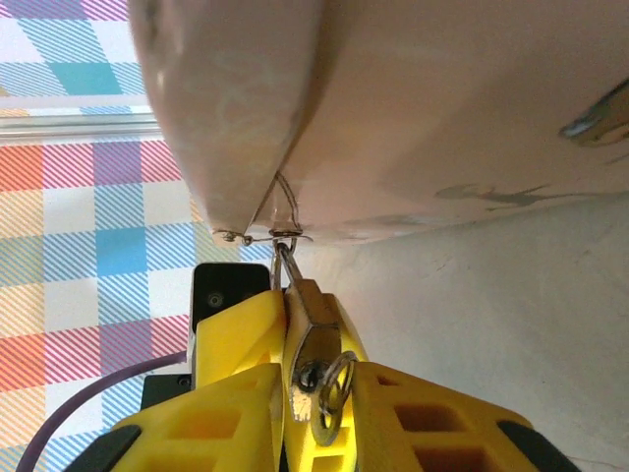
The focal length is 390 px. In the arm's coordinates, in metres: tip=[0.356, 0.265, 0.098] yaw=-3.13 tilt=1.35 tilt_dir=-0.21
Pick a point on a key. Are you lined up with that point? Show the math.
Key: at (310, 329)
Spot straight below the gripper: (603, 339)
Gap right in the image ≈ -0.005 m
Gap up in the image ≈ 0.012 m
Image right, in the arm's axes = (cos(yaw), sin(yaw)) = (cos(-3.13), sin(-3.13)) = (-1.000, -0.012)
Image up, in the arm's axes = (-sin(yaw), cos(yaw)) = (0.012, -1.000)
Move = gap right · image right + gap up · image up = -0.005 · (-1.000, -0.012) + 0.012 · (0.012, -1.000) = (0.005, -0.012) m
Goal = tip + move = (0.356, 0.265) + (0.005, -0.012) = (0.361, 0.253) m
Distance to move = √(0.005² + (-0.012)²) = 0.013 m
Lined up (within 0.02 m)? 0.013 < 0.02, so yes
